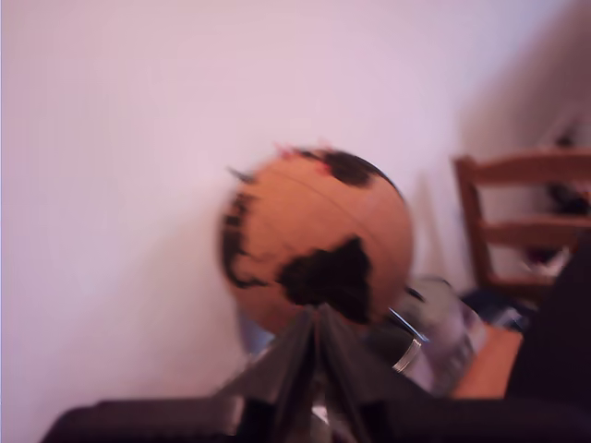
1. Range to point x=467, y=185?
811 mm.
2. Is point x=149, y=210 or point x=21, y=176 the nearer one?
Point x=21, y=176.
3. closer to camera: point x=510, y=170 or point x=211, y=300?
Point x=211, y=300.
